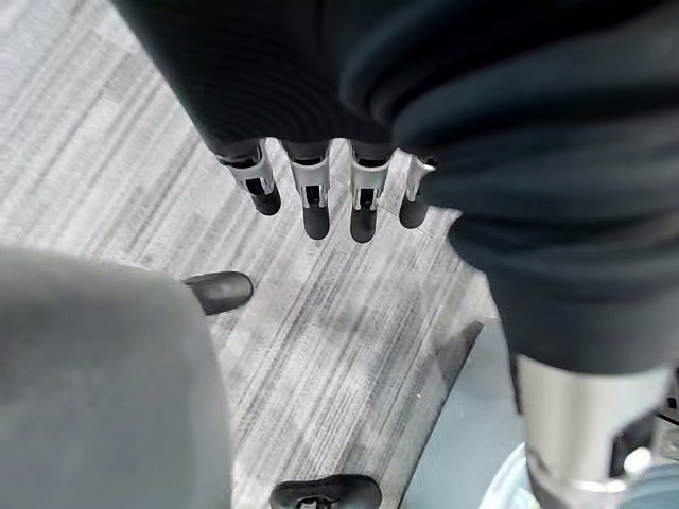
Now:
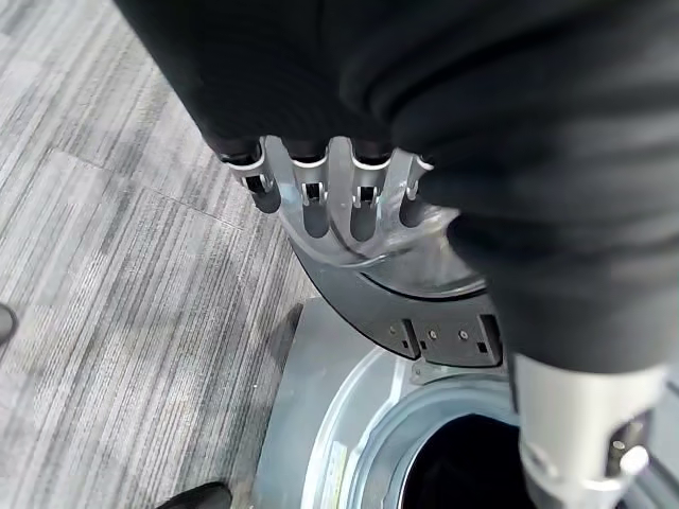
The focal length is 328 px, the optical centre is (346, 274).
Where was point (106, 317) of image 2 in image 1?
[311, 300]
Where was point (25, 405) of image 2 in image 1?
[246, 358]
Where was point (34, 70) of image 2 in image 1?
hidden
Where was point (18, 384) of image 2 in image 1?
[245, 340]
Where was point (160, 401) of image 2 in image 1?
[337, 383]
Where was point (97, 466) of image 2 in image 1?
[283, 424]
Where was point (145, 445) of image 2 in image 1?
[320, 419]
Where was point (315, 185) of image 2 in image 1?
on the gripper
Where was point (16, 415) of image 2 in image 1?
[239, 364]
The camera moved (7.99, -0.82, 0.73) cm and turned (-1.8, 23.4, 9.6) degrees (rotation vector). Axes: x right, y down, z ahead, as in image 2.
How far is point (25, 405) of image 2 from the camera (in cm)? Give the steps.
Match in image 1: (246, 358)
Lens distortion: small
With the camera's turn undone = (246, 358) rotated by (1.8, -23.4, -9.6) degrees = (91, 398)
Disparity in x = 91 - 25 = 66 px
Pixels from centre = 91 - 346 = -255 px
Depth = (focal length * move right - pixels from centre * move ahead) / disparity = (328 * 7.99 - (-255) * 0.73) / 66 = (2620.72 - (-186.15)) / 66 = 2806.87 / 66 = 42.5 cm
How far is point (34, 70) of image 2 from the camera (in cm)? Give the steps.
Match in image 1: hidden, so can't triangulate
Depth: about 46.0 cm
